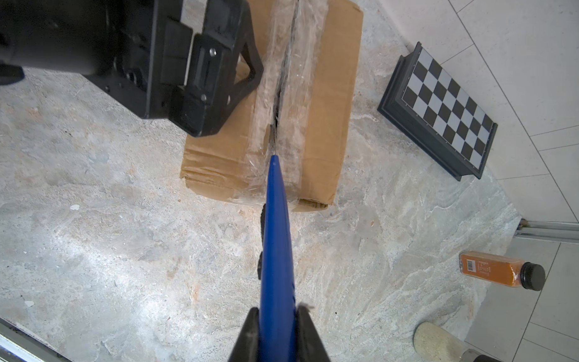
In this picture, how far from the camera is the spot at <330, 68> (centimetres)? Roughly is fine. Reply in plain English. About 20 centimetres.
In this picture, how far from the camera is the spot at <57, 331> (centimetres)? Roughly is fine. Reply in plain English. About 22 centimetres.
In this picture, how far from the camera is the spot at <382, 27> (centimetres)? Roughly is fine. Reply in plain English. About 45 centimetres.
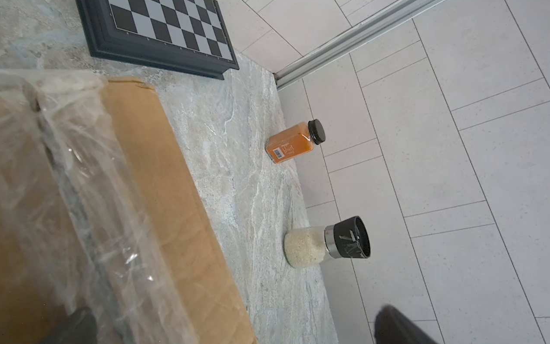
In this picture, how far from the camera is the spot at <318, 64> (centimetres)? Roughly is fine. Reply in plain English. About 72 centimetres.
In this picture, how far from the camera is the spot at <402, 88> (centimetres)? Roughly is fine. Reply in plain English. About 65 centimetres.
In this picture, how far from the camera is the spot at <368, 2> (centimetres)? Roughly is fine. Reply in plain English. About 61 centimetres.
